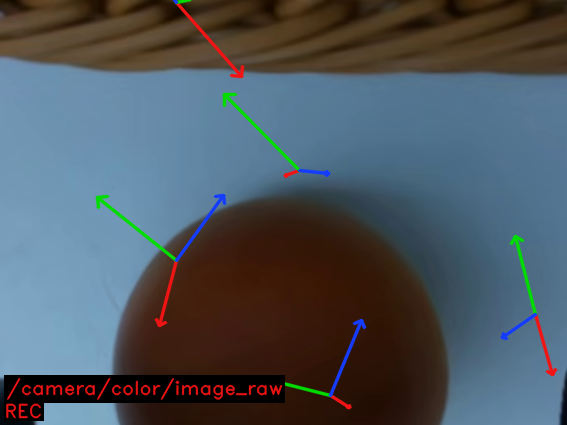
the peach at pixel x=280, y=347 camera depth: 5 in
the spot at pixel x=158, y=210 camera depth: 6 in
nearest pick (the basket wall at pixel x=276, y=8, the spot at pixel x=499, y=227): the basket wall at pixel x=276, y=8
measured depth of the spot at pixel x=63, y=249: 7 in
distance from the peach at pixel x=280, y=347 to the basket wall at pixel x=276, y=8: 2 in
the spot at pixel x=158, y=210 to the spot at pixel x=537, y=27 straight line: 4 in
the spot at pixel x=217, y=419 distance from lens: 5 in
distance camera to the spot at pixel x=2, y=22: 4 in
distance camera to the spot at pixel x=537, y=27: 4 in
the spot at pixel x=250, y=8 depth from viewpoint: 4 in
